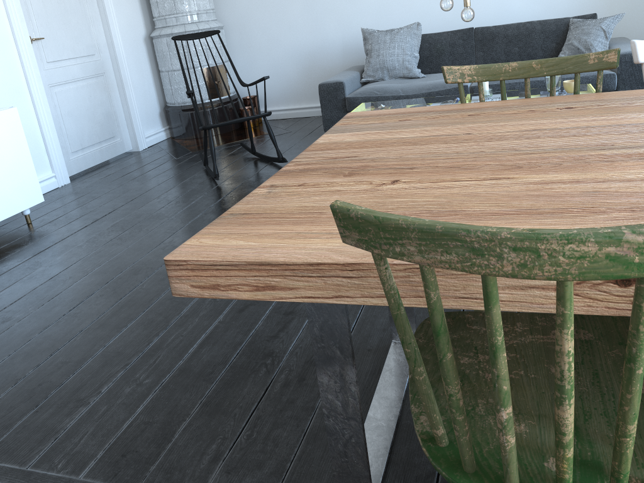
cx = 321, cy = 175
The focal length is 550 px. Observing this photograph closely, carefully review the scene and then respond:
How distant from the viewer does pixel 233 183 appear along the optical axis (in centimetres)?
375

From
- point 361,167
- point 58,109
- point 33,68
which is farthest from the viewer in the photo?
point 58,109

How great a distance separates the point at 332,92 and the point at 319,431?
128 inches

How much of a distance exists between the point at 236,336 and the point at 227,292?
1209 millimetres

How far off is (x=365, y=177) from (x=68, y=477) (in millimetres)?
1093

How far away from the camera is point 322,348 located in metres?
1.08

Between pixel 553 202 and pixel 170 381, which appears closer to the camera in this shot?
pixel 553 202

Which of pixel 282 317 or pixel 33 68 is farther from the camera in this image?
pixel 33 68

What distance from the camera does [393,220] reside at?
1.83 feet

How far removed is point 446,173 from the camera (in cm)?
101

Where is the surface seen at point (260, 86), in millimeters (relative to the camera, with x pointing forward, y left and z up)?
(5854, 655, 941)

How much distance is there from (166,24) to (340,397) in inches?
189

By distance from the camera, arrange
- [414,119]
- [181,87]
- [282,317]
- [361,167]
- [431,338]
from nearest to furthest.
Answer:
[431,338] → [361,167] → [414,119] → [282,317] → [181,87]

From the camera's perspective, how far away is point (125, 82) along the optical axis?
5112 millimetres

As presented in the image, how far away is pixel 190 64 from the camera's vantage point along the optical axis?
5298mm

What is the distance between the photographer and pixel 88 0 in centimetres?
482

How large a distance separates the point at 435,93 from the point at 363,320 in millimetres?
2594

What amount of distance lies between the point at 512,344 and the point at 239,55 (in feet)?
17.2

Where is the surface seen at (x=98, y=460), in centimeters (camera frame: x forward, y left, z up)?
(144, 58, -74)

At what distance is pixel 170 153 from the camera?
16.4 ft

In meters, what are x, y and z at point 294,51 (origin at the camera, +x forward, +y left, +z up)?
(5.62, 0.28, 1.25)

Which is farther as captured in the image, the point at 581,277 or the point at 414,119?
the point at 414,119

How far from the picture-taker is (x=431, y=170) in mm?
1047
